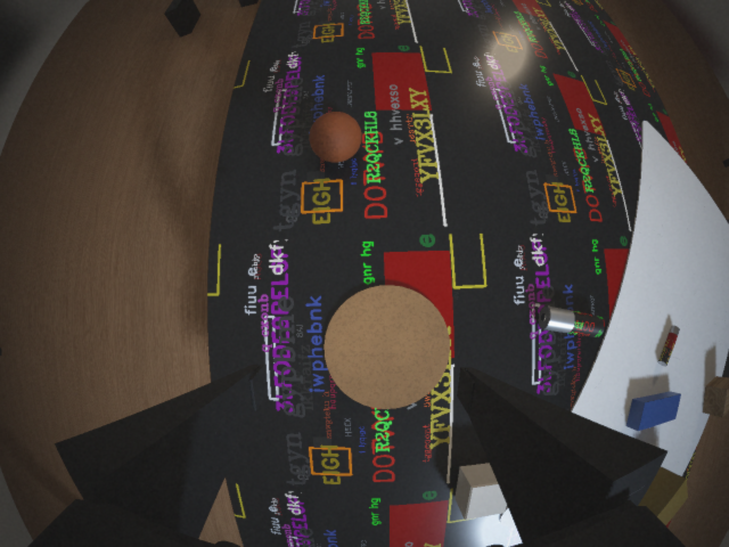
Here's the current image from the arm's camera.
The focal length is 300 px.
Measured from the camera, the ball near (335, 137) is 21.6cm away.
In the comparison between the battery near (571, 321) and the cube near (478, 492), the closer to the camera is the cube.
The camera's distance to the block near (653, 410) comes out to 19.3cm.
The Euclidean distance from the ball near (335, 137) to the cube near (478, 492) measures 30.9cm.
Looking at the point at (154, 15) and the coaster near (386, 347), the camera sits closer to the coaster near (386, 347).
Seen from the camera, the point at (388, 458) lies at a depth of 22.5cm.
